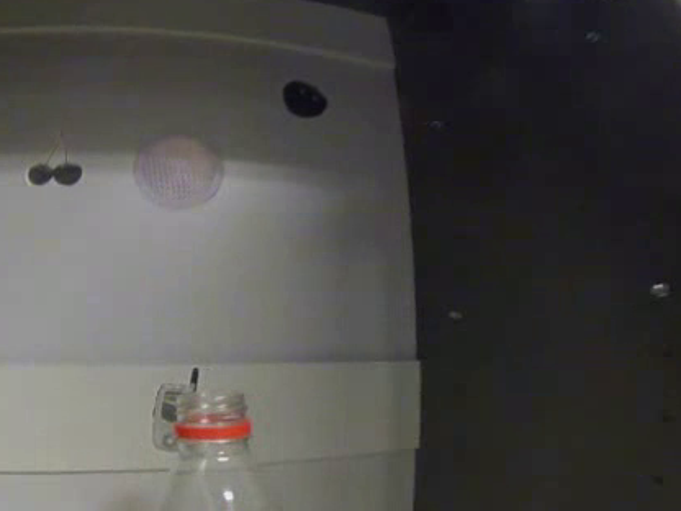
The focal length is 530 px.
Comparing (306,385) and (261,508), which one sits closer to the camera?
(261,508)

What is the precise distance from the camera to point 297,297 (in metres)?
0.374

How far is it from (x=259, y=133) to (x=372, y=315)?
183 millimetres

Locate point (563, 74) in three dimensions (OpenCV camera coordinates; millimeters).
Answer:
(136, -130, 282)

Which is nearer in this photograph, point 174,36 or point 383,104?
point 174,36

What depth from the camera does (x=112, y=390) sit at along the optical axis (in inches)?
11.59

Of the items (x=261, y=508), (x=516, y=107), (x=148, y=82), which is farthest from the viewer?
(x=148, y=82)

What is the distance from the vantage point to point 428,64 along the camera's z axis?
423 mm

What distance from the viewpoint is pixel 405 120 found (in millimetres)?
457

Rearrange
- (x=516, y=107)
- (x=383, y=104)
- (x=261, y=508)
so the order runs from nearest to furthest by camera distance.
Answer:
(x=261, y=508), (x=516, y=107), (x=383, y=104)

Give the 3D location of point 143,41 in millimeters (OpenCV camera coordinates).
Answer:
(-151, -210, 382)

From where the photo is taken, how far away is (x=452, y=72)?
390mm

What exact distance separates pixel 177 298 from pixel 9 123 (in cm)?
19.8

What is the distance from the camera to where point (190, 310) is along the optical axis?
337 millimetres

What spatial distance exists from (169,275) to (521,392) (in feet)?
0.796

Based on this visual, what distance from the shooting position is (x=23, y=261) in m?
0.298

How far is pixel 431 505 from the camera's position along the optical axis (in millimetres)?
354

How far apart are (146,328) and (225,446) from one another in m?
0.156

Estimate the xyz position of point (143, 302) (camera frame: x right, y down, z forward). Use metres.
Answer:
(-0.129, 0.032, 0.325)

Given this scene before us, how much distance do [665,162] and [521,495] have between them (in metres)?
0.230

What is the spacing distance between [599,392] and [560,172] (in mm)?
139

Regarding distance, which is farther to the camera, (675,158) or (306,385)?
(306,385)

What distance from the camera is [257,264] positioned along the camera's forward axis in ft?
1.206
